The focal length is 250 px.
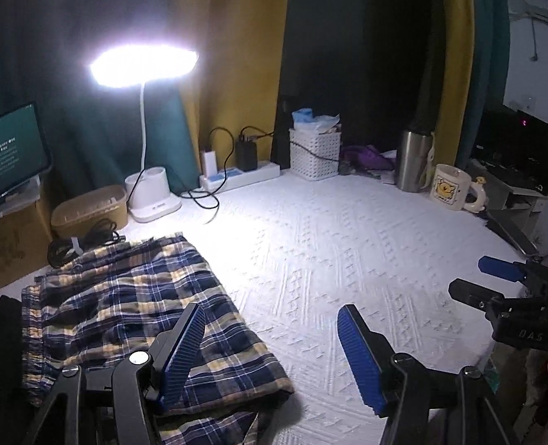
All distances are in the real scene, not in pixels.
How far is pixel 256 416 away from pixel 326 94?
721mm

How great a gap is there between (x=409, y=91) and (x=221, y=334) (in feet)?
3.109

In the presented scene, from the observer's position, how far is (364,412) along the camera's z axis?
6.54 inches

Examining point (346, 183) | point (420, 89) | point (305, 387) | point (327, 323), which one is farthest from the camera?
point (420, 89)

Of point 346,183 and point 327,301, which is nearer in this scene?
point 327,301

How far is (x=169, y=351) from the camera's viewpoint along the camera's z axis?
0.076m

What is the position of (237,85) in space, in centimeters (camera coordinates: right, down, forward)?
(-7.6, -29.7, 48.1)

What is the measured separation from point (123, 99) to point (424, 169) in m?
0.639

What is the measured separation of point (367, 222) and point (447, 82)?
664 mm

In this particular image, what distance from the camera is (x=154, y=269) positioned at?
27.7cm

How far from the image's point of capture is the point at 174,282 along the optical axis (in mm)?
272

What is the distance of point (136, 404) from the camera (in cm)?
4.8

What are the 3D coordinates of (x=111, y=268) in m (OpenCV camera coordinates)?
(-0.192, 0.051, 0.248)

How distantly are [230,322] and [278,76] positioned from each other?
0.505 m

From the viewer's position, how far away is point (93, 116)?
351mm

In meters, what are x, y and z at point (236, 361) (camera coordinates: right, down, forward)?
(-0.034, 0.125, 0.200)

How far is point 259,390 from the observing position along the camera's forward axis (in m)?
0.171

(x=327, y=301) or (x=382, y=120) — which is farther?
(x=382, y=120)

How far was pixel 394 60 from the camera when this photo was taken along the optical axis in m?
0.651

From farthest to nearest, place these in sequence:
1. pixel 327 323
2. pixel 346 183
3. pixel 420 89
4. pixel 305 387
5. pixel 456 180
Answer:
pixel 420 89
pixel 346 183
pixel 456 180
pixel 327 323
pixel 305 387

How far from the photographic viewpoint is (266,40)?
430mm

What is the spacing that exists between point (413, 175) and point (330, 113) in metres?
0.294

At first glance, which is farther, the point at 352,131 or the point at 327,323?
the point at 352,131
